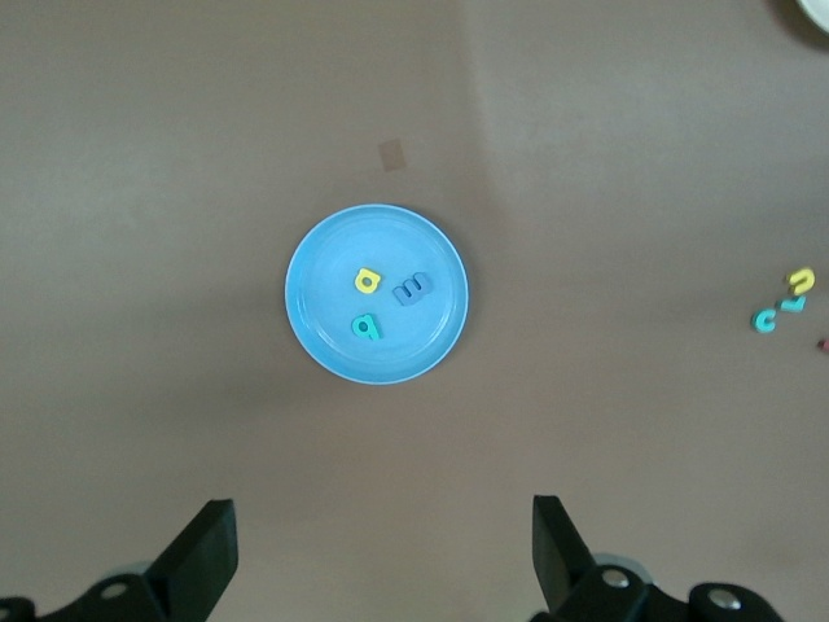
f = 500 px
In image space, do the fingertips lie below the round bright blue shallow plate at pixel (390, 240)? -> yep
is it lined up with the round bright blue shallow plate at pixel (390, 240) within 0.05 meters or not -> nope
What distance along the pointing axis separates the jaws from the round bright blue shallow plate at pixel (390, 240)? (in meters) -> 0.395 meters
